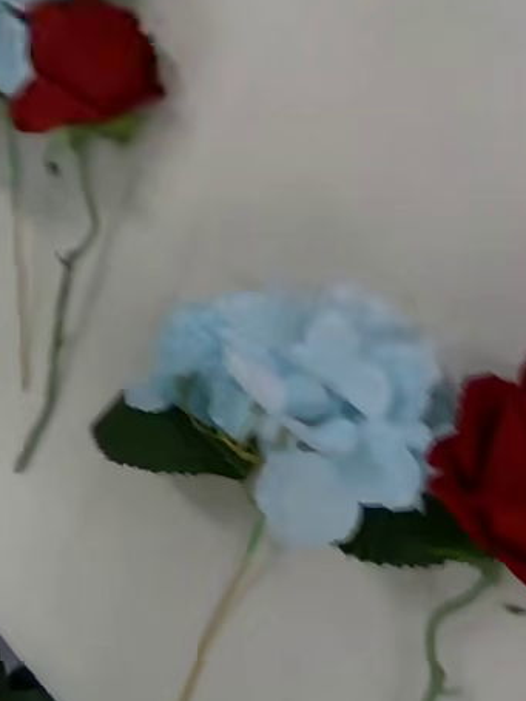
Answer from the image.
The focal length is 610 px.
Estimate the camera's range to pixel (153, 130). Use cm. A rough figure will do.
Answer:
about 37 cm
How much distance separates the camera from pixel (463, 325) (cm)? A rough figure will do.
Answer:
about 28 cm
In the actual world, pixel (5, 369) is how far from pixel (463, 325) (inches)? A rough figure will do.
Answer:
about 13 in
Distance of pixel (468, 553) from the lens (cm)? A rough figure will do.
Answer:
about 23 cm
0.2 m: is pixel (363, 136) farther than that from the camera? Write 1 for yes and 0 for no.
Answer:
1
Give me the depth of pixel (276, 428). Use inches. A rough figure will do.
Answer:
about 10 in
